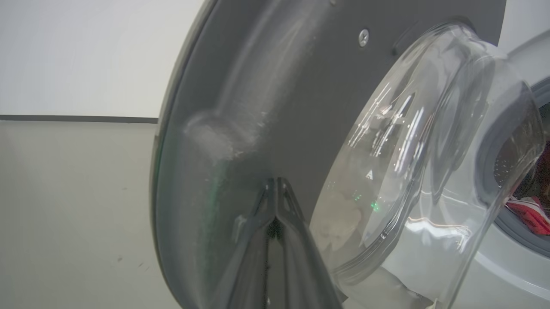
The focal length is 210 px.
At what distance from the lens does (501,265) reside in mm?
403
